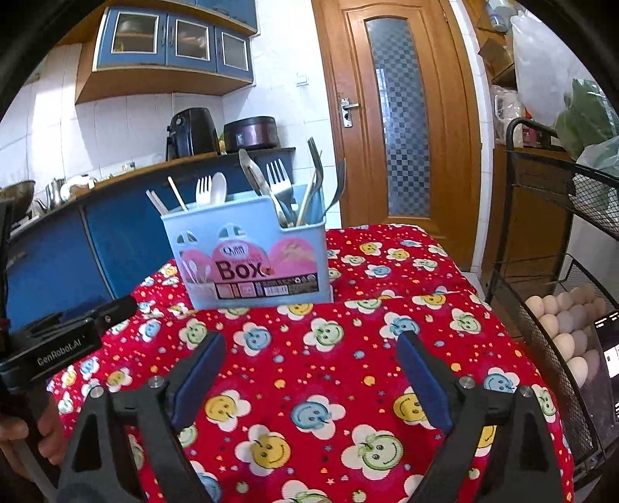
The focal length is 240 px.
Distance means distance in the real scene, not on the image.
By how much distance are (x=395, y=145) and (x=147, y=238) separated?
125.9 cm

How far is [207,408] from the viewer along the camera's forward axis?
159 millimetres

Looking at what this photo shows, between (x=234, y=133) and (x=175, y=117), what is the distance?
367mm

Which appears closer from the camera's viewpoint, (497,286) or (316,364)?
(316,364)

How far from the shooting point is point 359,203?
4.484ft

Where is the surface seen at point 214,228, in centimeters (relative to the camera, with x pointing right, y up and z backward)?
(-10.0, 4.2, -23.3)

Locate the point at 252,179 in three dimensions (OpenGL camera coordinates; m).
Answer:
(-0.069, 0.106, -0.260)

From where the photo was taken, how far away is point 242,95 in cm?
127.8

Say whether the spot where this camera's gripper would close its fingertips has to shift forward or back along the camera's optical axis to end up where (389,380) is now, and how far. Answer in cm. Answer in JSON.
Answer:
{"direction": "forward", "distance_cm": 3.6}

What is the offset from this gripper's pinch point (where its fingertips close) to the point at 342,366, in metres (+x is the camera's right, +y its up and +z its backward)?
(0.026, -0.047, -0.060)

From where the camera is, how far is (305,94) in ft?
3.81

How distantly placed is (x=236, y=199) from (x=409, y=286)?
24.4 centimetres

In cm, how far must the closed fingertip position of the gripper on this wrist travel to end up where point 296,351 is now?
9.7

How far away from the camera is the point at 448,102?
885mm

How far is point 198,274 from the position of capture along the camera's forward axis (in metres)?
0.26

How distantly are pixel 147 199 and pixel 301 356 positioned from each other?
0.69m

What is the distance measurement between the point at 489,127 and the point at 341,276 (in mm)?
1300

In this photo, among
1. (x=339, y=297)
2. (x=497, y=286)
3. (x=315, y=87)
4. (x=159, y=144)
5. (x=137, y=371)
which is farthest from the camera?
(x=315, y=87)

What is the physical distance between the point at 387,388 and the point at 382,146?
4.295 ft

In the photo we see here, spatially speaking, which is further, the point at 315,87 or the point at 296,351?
the point at 315,87

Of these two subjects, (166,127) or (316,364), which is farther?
(166,127)

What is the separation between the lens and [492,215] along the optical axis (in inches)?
36.95

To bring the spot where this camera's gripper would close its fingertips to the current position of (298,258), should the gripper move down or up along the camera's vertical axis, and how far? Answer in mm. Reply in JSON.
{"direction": "up", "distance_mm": 48}

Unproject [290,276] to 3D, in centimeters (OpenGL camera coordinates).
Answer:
(-2.1, -0.8, -25.8)

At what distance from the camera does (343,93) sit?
1.07m

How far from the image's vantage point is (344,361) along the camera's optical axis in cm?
19.3

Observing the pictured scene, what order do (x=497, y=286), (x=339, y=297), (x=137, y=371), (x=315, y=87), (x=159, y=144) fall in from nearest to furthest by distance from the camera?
(x=137, y=371)
(x=339, y=297)
(x=497, y=286)
(x=159, y=144)
(x=315, y=87)
